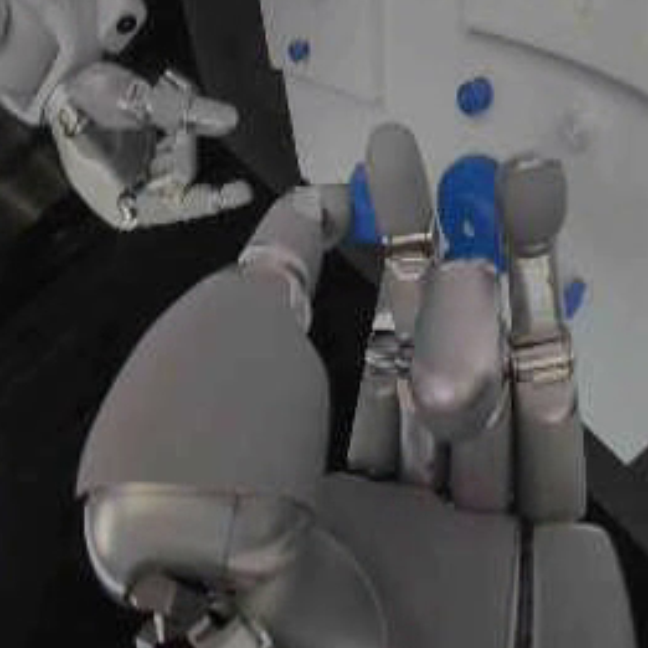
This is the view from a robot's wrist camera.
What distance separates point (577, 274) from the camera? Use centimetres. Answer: 14.5 centimetres
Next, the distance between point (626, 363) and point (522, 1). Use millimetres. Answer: 157 millimetres
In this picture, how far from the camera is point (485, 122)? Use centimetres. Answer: 14.9 centimetres
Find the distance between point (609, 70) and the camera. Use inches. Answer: 3.1 inches
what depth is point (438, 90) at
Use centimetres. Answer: 16.2 centimetres
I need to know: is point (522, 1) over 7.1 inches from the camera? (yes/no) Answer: no
